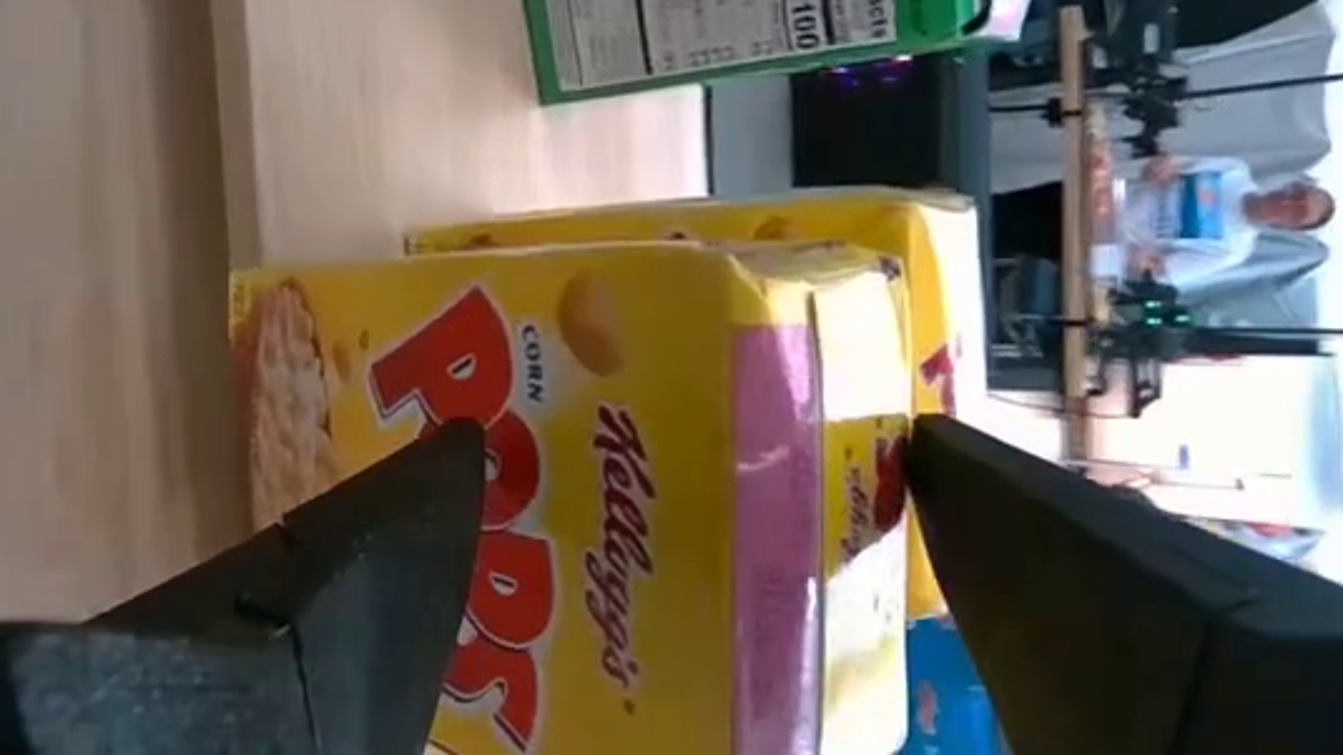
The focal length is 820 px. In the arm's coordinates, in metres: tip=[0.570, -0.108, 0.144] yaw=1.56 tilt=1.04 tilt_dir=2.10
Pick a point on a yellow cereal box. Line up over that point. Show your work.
Yellow cereal box: at (593, 482)
Spot straight below the gripper: (712, 444)
Error right in the picture ≈ -0.017 m
Error up in the picture ≈ -0.004 m
Picture right, in the arm's axes = (cos(yaw), sin(yaw)) = (cos(1.56), sin(1.56)) = (0.011, 1.000)
Picture up, in the arm's axes = (-sin(yaw), cos(yaw)) = (-1.000, 0.011)
Move = error right * picture right + error up * picture up = -0.017 * (0.011, 1.000) + (-0.004) * (-1.000, 0.011) = (0.004, -0.017) m
New position = tip + move = (0.570, -0.108) + (0.004, -0.017) = (0.574, -0.125) m
Distance to move = sqrt(0.004^2 + (-0.017)^2) = 0.017 m
Lined up before the move (within 0.02 m)? 0.017 < 0.02, so yes
